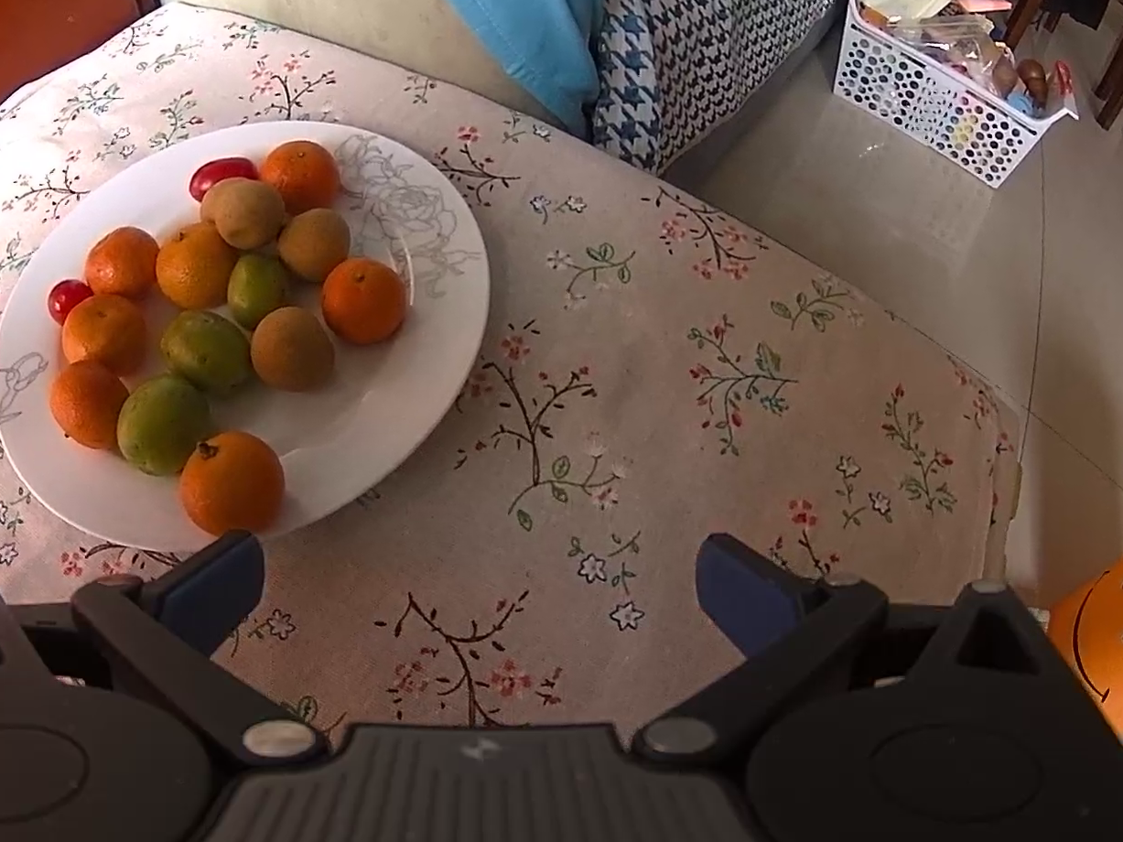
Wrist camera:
If a marble started at the white basket @ column 897, row 82 and rolled straight toward the right edge of the photo, would it cross the photo's centre line? -> No.
Sorting the image centre and the white basket @ column 897, row 82 by x descending, which comes first, the centre or the object? -> The object.
